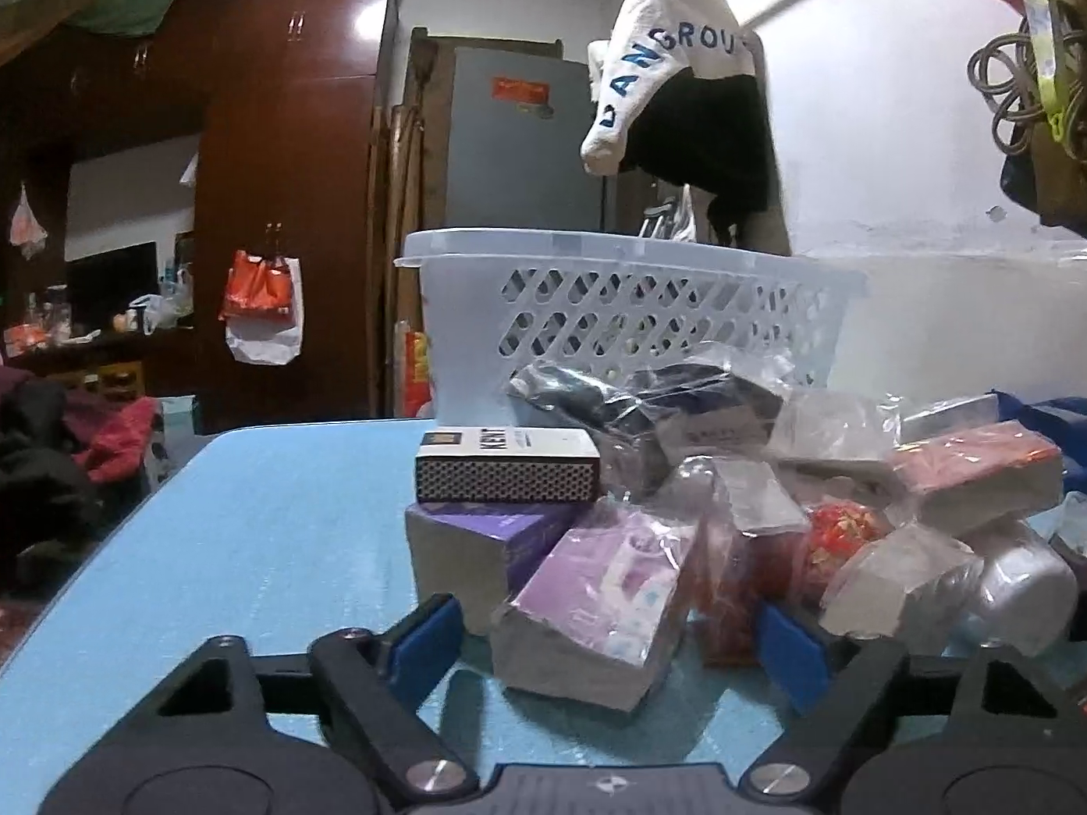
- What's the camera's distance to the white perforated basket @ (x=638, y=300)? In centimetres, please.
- The camera is separated from the white perforated basket @ (x=638, y=300) by 29.4 centimetres.
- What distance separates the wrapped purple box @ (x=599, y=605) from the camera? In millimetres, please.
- The estimated depth of the wrapped purple box @ (x=599, y=605) from the camera is 146 millimetres.
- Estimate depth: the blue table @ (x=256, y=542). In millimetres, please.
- The distance from the camera to the blue table @ (x=256, y=542) is 221 millimetres.
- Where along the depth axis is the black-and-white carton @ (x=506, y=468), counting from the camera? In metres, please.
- The estimated depth of the black-and-white carton @ (x=506, y=468) from the camera is 0.178 metres.
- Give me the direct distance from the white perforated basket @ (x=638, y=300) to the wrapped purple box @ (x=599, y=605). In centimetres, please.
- Measured point to point, the white perforated basket @ (x=638, y=300) and the wrapped purple box @ (x=599, y=605) are 19.3 centimetres apart.
